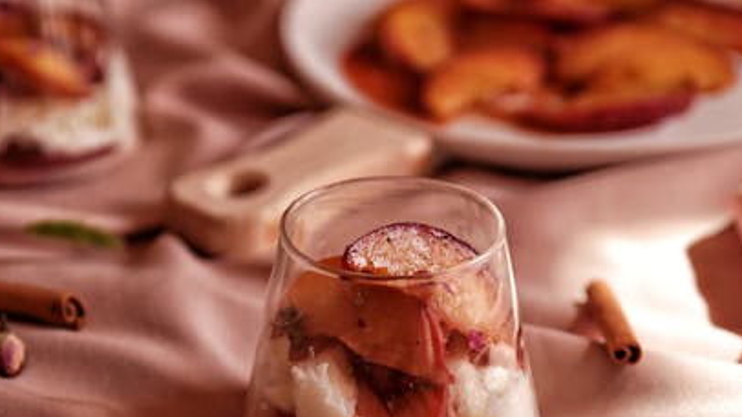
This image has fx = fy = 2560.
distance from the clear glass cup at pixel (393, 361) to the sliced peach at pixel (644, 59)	0.281 m
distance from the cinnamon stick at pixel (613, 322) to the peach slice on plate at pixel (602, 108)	0.143 m
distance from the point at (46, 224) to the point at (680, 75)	0.234 m
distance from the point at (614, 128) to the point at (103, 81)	0.176 m
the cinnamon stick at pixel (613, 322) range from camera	0.745 m
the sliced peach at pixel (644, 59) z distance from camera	0.902 m
